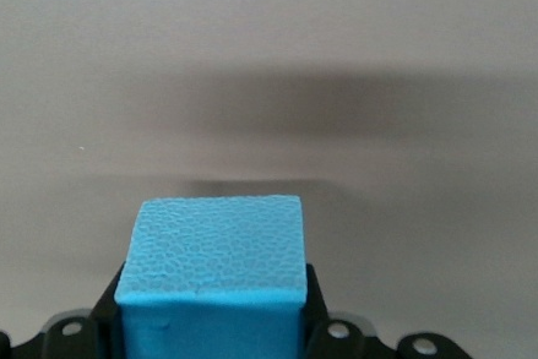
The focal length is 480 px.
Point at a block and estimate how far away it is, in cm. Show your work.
Pixel: (212, 290)
Opposite edges: (117, 301), (304, 301)
Span in the image = 304 - 117 = 187 px
Real span ≈ 5.1 cm
Depth = focal length × real span / span in the image = 480 × 5.1 / 187 = 13.1 cm
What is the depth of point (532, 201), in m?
0.228
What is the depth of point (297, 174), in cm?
23.2
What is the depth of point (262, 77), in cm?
22.1
